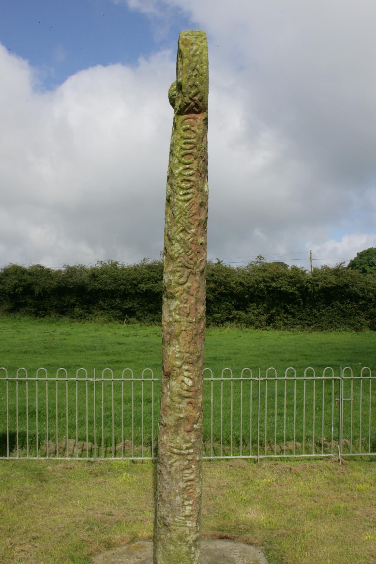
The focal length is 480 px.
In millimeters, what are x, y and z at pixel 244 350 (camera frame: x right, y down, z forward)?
(1956, 2356, 16651)

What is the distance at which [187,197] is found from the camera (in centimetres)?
379

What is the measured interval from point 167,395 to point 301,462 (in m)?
4.17

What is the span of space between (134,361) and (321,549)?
31.0 feet

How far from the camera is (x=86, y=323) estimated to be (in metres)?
25.9

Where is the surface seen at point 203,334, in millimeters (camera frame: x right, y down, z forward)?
(123, 424, 3883)

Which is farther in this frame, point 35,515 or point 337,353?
point 337,353

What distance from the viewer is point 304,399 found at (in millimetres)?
7008

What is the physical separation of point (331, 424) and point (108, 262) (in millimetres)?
21016

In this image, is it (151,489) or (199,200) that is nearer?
(199,200)

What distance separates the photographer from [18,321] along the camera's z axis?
26.5 meters

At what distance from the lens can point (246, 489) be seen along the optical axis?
6.21 meters

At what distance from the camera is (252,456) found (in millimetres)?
7196

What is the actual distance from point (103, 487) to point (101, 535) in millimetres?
1297

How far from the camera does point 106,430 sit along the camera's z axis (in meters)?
8.47

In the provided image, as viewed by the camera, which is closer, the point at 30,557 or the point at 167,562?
the point at 167,562

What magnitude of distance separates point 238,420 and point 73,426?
9.80ft

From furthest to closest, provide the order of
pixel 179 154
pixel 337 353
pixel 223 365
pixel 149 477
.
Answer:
pixel 337 353, pixel 223 365, pixel 149 477, pixel 179 154

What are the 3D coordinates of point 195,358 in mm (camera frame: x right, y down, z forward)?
(63, 600, 3795)

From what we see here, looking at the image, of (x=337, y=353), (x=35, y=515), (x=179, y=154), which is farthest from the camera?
(x=337, y=353)

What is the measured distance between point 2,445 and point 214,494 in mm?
3809

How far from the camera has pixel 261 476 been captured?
6.64m

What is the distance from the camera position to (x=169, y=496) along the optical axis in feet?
12.5
